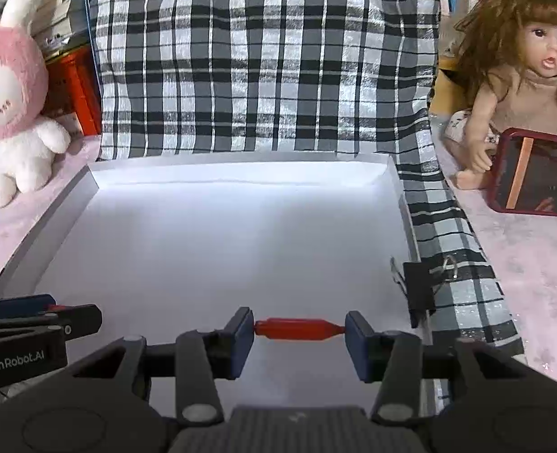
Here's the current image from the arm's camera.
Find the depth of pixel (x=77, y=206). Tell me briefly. Its depth is about 29.7 cm.
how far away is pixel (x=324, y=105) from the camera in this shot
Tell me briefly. I'd say 34.4 cm.
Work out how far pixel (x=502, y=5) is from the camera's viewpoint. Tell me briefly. About 20.7 cm.
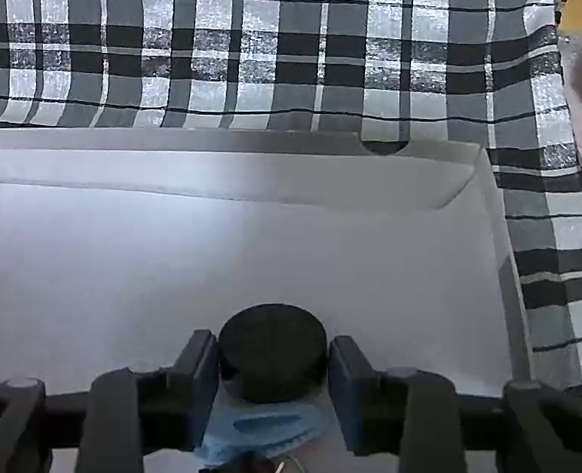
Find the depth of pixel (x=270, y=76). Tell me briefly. Its depth is about 27.7 cm.
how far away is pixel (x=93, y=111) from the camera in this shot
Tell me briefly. I'd say 28.3 cm.
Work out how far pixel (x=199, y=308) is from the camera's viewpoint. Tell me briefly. About 19.1 cm.
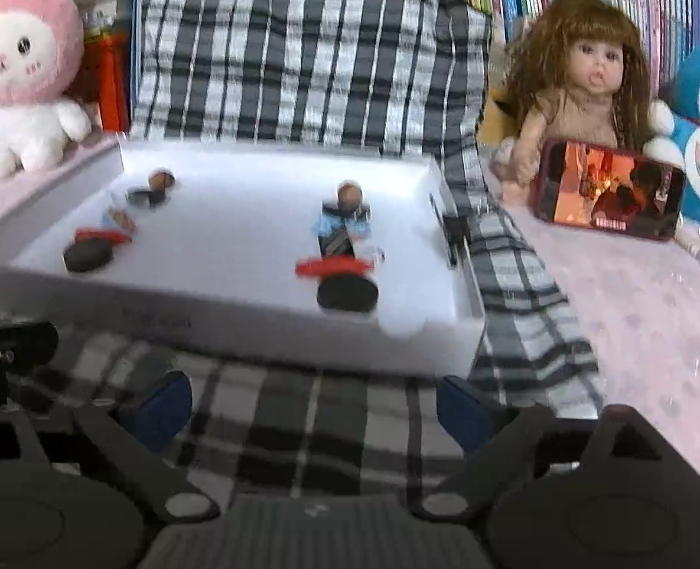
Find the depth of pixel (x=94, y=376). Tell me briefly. Its depth is about 17.7 cm.
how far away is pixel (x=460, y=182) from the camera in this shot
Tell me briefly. I'd say 41.6 cm.
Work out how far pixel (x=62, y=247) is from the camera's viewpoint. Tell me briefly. About 26.6 cm.
